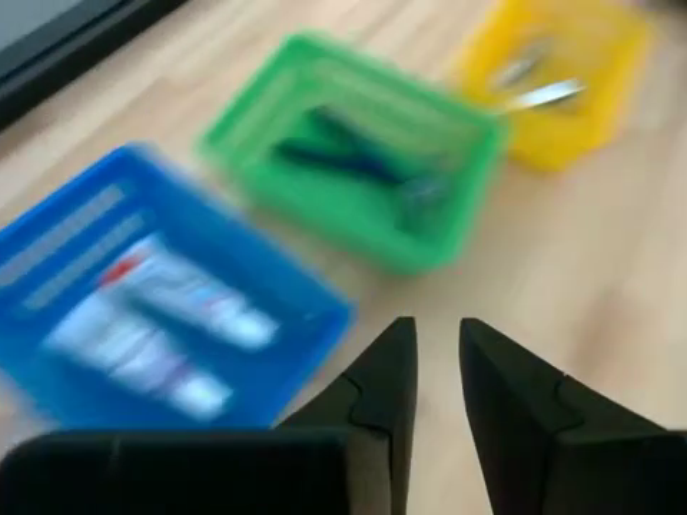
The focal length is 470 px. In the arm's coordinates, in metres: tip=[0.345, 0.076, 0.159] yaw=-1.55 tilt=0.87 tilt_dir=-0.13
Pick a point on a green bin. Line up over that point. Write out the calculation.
Green bin: at (358, 165)
Spot straight below the gripper: (363, 442)
Offset right in the image ≈ -0.012 m
Offset up in the image ≈ 0.172 m
Image right, in the arm's axes = (cos(yaw), sin(yaw)) = (cos(-1.55), sin(-1.55)) = (0.021, -1.000)
Image up, in the arm's axes = (-sin(yaw), cos(yaw)) = (1.000, 0.021)
Move = offset right × image right + offset up × image up = -0.012 × (0.021, -1.000) + 0.172 × (1.000, 0.021) = (0.172, 0.016) m
Target = tip + move = (0.345, 0.076) + (0.172, 0.016) = (0.517, 0.092) m
Distance to move = √(0.172² + 0.016²) = 0.173 m
Already lined up (within 0.02 m)? 0.173 ≥ 0.02, so no
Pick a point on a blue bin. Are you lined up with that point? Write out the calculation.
Blue bin: at (138, 315)
Spot straight below the gripper: (363, 442)
Offset right in the image ≈ -0.127 m
Offset up in the image ≈ 0.059 m
Image right, in the arm's axes = (cos(yaw), sin(yaw)) = (cos(-1.55), sin(-1.55)) = (0.021, -1.000)
Image up, in the arm's axes = (-sin(yaw), cos(yaw)) = (1.000, 0.021)
Move = offset right × image right + offset up × image up = -0.127 × (0.021, -1.000) + 0.059 × (1.000, 0.021) = (0.056, 0.128) m
Target = tip + move = (0.345, 0.076) + (0.056, 0.128) = (0.401, 0.204) m
Distance to move = √(0.056² + 0.128²) = 0.140 m
Lined up (within 0.02 m)? 0.140 ≥ 0.02, so no
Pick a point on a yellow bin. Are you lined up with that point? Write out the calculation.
Yellow bin: at (557, 73)
Spot straight below the gripper: (363, 442)
Offset right in the image ≈ 0.155 m
Offset up in the image ≈ 0.301 m
Image right, in the arm's axes = (cos(yaw), sin(yaw)) = (cos(-1.55), sin(-1.55)) = (0.021, -1.000)
Image up, in the arm's axes = (-sin(yaw), cos(yaw)) = (1.000, 0.021)
Move = offset right × image right + offset up × image up = 0.155 × (0.021, -1.000) + 0.301 × (1.000, 0.021) = (0.304, -0.149) m
Target = tip + move = (0.345, 0.076) + (0.304, -0.149) = (0.649, -0.073) m
Distance to move = √(0.304² + (-0.149)²) = 0.339 m
Lined up (within 0.02 m)? 0.339 ≥ 0.02, so no
